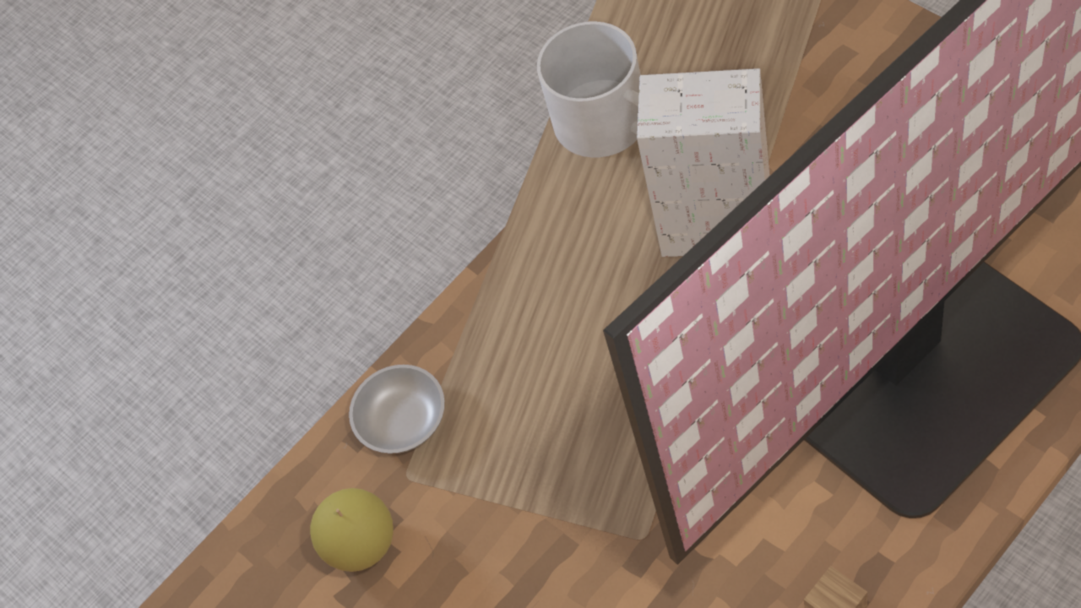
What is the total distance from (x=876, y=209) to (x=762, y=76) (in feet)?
1.629

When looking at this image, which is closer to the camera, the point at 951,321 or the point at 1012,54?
the point at 1012,54

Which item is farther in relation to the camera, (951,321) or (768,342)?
(951,321)

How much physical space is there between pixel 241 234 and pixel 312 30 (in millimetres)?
374

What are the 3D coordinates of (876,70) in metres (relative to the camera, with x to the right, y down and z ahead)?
(0.309, -0.215, 1.427)

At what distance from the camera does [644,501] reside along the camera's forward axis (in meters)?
1.254

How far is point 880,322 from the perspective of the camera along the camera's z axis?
3.624ft

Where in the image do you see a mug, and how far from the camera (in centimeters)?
(589, 74), 146.4 centimeters

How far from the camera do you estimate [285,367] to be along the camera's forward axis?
82.76 inches

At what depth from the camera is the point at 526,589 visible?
1.235 metres

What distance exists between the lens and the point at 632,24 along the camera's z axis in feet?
4.935

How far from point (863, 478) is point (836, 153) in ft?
1.364

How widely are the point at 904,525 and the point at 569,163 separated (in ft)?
1.501

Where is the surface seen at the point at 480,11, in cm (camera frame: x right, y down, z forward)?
(-9.2, -44.5, 236.0)

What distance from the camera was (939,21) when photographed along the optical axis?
88.8 centimetres

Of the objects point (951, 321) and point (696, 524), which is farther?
point (951, 321)

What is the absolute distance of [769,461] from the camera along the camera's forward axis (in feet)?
3.664

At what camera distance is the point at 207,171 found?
7.538 ft

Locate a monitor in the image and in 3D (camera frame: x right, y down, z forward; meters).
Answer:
(868, 285), at (0.221, -0.012, 1.044)
